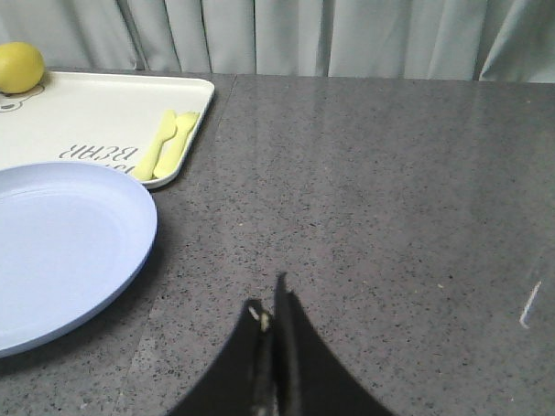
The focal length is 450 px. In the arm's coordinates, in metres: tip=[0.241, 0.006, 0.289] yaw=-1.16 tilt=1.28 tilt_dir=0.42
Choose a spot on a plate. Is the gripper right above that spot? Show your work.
Plate: pixel (63, 229)
Spot straight below the gripper: below the image
Gap right in the image ≈ -0.194 m
Gap up in the image ≈ 0.248 m
Image right, in the arm's axes = (cos(yaw), sin(yaw)) = (cos(-1.16), sin(-1.16)) = (0.399, -0.917)
Image up, in the arm's axes = (-sin(yaw), cos(yaw)) = (0.917, 0.399)
Move = gap right · image right + gap up · image up = -0.194 · (0.399, -0.917) + 0.248 · (0.917, 0.399) = (0.150, 0.277) m
Target = tip + move = (0.241, 0.006) + (0.150, 0.277) = (0.391, 0.283) m
Length of the move = √(0.150² + 0.277²) = 0.315 m
Lined up (within 0.02 m)? 0.315 ≥ 0.02, so no
